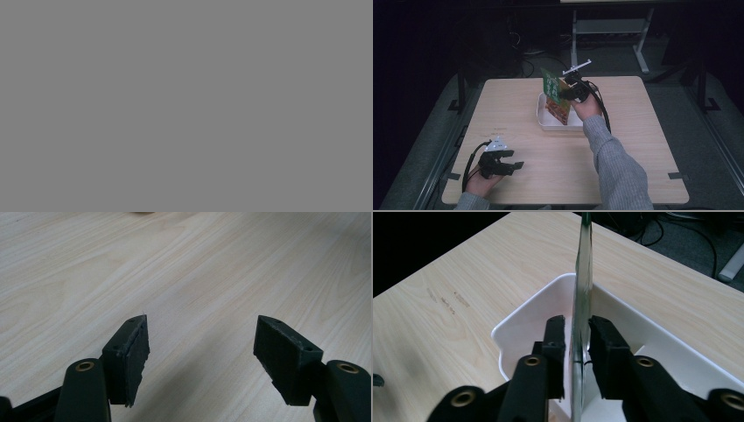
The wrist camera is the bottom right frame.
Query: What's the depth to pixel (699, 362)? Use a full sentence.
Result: Pixel (699, 362) has a depth from the camera of 6.5 inches.
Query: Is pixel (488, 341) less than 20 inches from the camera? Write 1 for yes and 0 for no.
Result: 1
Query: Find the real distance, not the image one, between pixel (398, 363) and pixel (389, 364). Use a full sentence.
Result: The distance of pixel (398, 363) from pixel (389, 364) is about 0.6 inches.
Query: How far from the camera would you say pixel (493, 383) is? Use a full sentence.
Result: Pixel (493, 383) has a depth from the camera of 10.3 inches.
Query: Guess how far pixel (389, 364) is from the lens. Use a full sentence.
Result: Pixel (389, 364) has a depth from the camera of 11.6 inches.
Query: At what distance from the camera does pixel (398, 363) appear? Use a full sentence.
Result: Measured from the camera, pixel (398, 363) is 11.6 inches away.
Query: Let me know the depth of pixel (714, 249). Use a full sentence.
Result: Pixel (714, 249) is at a depth of 46.3 inches.
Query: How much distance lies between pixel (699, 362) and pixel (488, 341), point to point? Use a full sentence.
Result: Taking depth into account, pixel (699, 362) and pixel (488, 341) are 10.5 inches apart.
